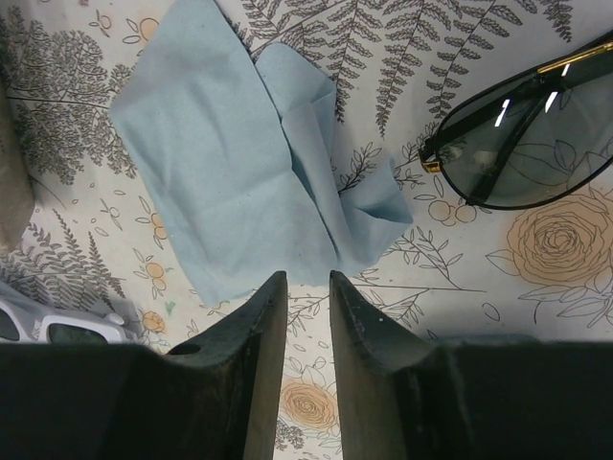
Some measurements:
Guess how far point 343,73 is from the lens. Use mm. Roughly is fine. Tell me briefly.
The image puts point 343,73 at a depth of 148 millimetres.
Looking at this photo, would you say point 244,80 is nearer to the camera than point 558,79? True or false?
False.
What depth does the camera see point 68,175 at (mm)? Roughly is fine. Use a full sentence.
Seen from the camera, point 68,175 lies at a depth of 220 millimetres.
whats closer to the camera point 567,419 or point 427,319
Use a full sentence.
Of point 567,419 and point 427,319, the shallower in depth is point 567,419.
